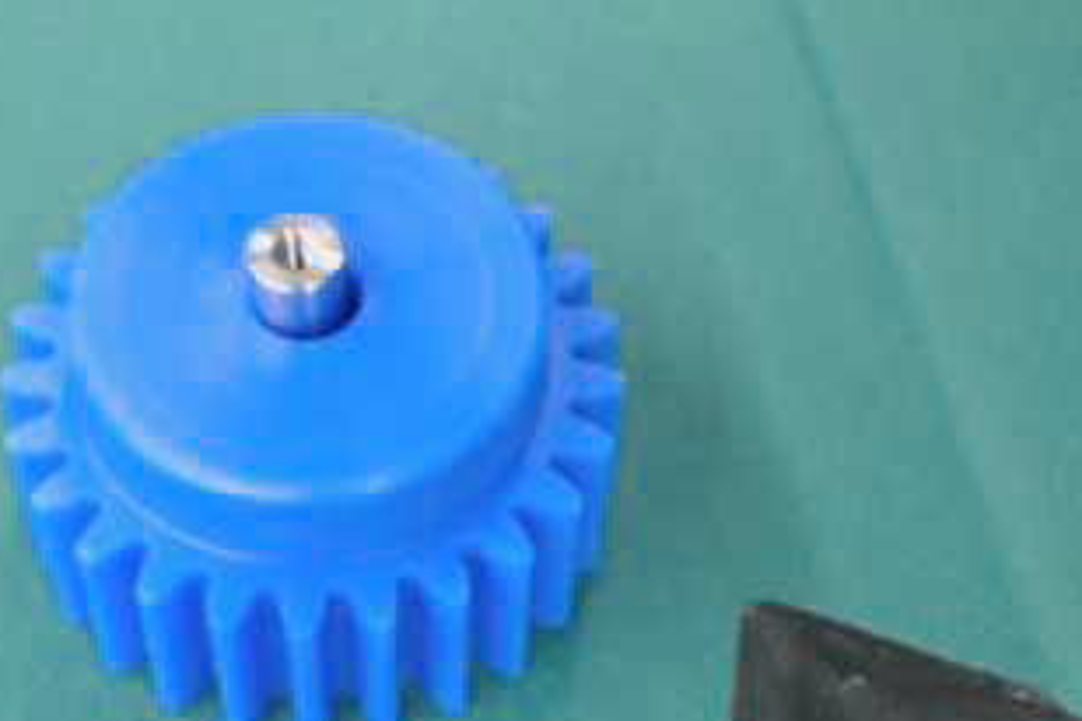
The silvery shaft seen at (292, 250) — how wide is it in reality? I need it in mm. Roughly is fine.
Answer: roughly 12 millimeters
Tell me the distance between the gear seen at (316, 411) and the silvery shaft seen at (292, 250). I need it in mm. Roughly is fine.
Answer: roughly 21 millimeters
